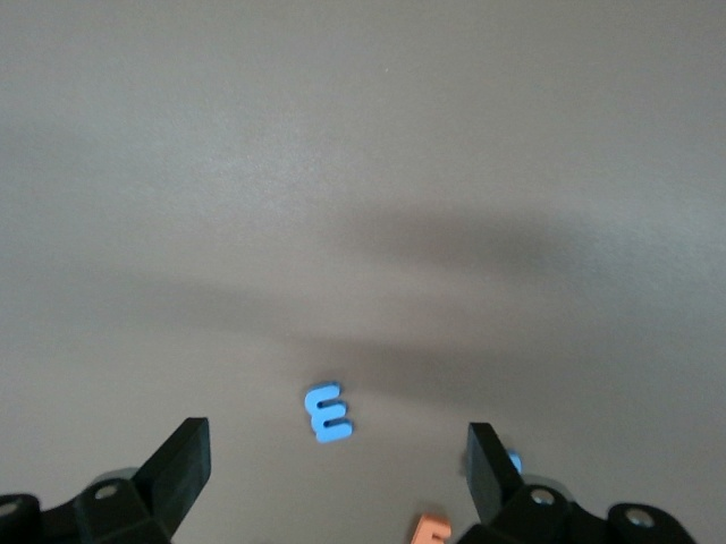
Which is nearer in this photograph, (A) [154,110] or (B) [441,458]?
(A) [154,110]

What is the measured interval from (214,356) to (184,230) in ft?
0.274

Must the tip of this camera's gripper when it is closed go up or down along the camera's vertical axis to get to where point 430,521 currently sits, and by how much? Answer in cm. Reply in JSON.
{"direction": "down", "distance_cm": 10.4}

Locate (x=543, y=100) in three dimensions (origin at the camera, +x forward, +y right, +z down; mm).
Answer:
(255, 103, -103)

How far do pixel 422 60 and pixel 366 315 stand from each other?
0.510 feet

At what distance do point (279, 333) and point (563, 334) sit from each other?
18.1cm

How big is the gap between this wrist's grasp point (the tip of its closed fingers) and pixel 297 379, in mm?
129

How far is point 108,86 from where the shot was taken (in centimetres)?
26.0

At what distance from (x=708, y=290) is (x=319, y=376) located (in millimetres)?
251

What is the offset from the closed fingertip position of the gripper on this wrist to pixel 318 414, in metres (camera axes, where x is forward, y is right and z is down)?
(0.121, -0.021, 0.027)

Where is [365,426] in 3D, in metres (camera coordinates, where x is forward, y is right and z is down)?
(0.293, 0.000, 0.100)

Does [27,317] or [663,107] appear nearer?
[663,107]

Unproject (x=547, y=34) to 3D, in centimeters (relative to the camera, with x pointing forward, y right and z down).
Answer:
(24.8, 10.3, -13.8)

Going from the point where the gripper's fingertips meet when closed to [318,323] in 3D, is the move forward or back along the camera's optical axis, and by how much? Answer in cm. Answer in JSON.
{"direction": "forward", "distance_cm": 11.7}

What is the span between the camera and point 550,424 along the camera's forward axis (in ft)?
0.947

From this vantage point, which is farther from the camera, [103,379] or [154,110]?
[103,379]

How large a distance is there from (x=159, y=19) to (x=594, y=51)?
252 mm

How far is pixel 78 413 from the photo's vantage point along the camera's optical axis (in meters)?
0.297

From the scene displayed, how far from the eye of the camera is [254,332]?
28.4 centimetres

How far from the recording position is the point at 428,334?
28.1cm

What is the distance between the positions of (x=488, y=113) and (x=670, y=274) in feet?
0.495

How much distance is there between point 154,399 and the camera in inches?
11.56

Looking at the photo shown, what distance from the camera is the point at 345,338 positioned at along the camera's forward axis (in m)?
0.283

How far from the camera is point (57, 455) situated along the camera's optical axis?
303 millimetres

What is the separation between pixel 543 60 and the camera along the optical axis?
0.251 metres
